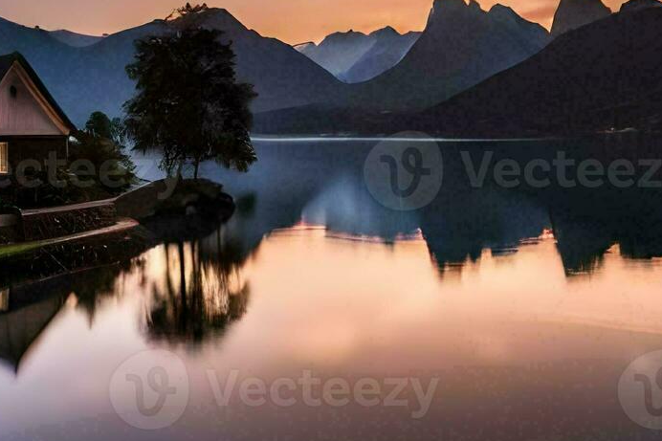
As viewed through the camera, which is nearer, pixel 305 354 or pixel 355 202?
pixel 305 354

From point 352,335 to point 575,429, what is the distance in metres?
9.88

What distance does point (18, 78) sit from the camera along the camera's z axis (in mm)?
45760

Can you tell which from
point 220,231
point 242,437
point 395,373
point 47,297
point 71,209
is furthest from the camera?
point 220,231

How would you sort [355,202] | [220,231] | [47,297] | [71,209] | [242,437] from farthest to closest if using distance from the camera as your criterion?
[355,202], [220,231], [71,209], [47,297], [242,437]

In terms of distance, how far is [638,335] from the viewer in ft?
85.4

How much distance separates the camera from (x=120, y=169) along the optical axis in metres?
58.4

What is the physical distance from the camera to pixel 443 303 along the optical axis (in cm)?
3188

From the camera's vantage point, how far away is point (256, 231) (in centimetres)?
5641

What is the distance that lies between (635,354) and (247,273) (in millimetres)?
18810

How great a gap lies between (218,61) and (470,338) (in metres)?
41.7

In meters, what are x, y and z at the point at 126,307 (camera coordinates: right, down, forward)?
(-6.45, 2.76, 29.92)

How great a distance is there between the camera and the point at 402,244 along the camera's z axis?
49763 mm

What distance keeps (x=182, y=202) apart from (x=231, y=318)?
34.5 meters

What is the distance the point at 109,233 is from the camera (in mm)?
41188

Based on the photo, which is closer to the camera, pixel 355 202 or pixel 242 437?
pixel 242 437

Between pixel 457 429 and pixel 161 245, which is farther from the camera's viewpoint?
pixel 161 245

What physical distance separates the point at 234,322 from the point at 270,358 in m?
5.07

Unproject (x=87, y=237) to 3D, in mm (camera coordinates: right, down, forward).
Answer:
(-10075, 723, 38999)

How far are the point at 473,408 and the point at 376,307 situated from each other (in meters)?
12.5

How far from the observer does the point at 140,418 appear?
18.0 metres

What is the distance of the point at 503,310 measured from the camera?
3024cm

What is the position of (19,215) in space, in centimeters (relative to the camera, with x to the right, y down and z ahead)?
(-1165, -17, 3498)
